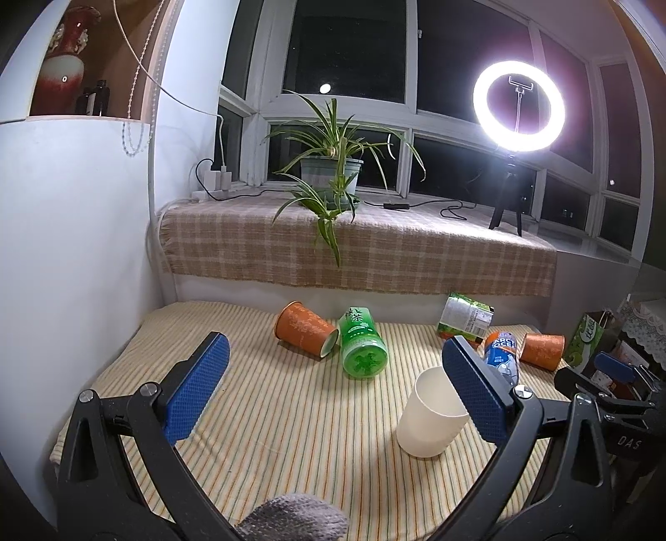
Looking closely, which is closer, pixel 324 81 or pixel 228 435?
pixel 228 435

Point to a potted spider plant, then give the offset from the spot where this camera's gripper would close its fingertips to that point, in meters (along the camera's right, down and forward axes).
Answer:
[334, 183], offset (0.001, -0.170, 0.286)

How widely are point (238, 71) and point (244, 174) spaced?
515 millimetres

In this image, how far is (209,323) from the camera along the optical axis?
43.5 cm

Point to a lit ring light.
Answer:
[518, 106]

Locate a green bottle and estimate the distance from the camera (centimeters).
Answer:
[362,346], 33.2 centimeters

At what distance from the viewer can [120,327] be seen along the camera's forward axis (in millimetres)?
353

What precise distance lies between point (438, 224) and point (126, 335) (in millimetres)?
683

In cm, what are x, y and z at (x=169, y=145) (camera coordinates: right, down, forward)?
(-37.1, -26.9, 44.8)

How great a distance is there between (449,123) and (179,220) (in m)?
1.218

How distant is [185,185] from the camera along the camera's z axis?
0.550m

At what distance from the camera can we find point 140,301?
420 millimetres

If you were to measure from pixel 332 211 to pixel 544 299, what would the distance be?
0.606 meters

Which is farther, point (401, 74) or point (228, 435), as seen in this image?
point (401, 74)

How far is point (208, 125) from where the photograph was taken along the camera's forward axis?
606 mm

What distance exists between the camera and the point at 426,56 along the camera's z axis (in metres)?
0.912

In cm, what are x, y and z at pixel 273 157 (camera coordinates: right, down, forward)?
(-29.0, -51.5, 115.1)

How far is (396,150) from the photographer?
112.1 centimetres

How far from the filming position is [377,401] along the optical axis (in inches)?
12.22

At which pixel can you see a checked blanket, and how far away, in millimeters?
(375, 254), 468 millimeters

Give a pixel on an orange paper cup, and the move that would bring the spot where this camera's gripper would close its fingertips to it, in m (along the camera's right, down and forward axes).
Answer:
(304, 333), offset (-0.043, 0.070, 0.245)

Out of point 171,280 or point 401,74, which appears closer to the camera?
point 171,280

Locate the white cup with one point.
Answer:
[431, 410]
